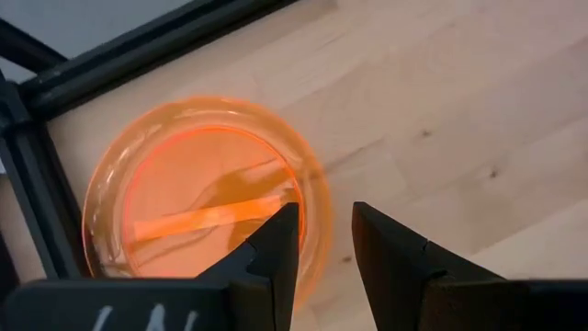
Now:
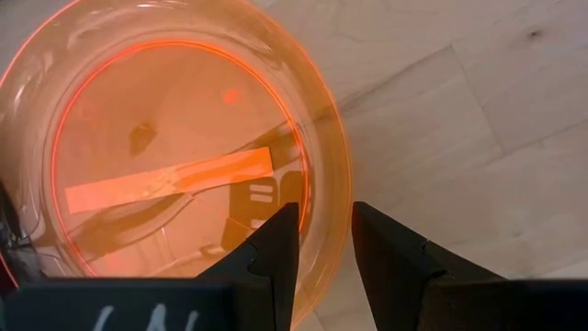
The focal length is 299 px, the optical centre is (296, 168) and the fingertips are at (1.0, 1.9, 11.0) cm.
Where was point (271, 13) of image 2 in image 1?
[279, 114]
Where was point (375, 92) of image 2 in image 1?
[342, 163]
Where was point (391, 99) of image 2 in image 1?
[352, 167]
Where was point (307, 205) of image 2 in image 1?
[304, 227]
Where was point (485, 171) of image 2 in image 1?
[408, 207]
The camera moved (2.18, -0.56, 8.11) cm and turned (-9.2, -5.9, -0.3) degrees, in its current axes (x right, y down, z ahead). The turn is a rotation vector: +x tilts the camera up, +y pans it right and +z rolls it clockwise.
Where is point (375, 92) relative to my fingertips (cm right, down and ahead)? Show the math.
Same point in image 1: (342, 163)
Lens distortion: small
Without the rotation = (342, 163) rotated by (9.2, 5.9, 0.3) degrees = (375, 114)
Parallax in y = 114 − 92 = 22 px
Pixels from centre = 114 − 168 = -54 px
Depth = (focal length × move down − pixels from centre × move ahead) ÷ parallax = (299 × (-0.56) − (-54) × 8.11) ÷ 22 = (-167.44 − (-437.94)) ÷ 22 = 270.5 ÷ 22 = 12.3 cm
Right of the camera = (x − centre x) × depth ÷ focal length = (375 − 296) × 12.3 ÷ 299 = 3.2 cm
Down from the camera = (y − centre y) × depth ÷ focal length = (92 − 168) × 12.3 ÷ 299 = -3.1 cm
From the fingertips = (right, down, depth) − fingertips = (3.2, -3.1, 12.3) − (1.0, 1.9, 11.0) = (2.2, -5.0, 1.3) cm
Between the fingers? no
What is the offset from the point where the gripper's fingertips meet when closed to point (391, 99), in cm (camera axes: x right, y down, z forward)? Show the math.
Same point in image 1: (352, 167)
Lens distortion: small
Without the rotation = (352, 167) rotated by (9.2, 5.9, 0.3) degrees = (386, 118)
Parallax in y = 118 − 99 = 19 px
Pixels from centre = 118 − 168 = -50 px
Depth = (focal length × move down − pixels from centre × move ahead) ÷ parallax = (299 × (-0.56) − (-50) × 8.11) ÷ 19 = (-167.44 − (-405.5)) ÷ 19 = 238.06 ÷ 19 = 12.5 cm
Right of the camera = (x − centre x) × depth ÷ focal length = (391 − 296) × 12.5 ÷ 299 = 4.0 cm
Down from the camera = (y − centre y) × depth ÷ focal length = (99 − 168) × 12.5 ÷ 299 = -2.9 cm
From the fingertips = (right, down, depth) − fingertips = (4.0, -2.9, 12.5) − (1.0, 1.9, 11.0) = (3.0, -4.8, 1.5) cm
Between the fingers? no
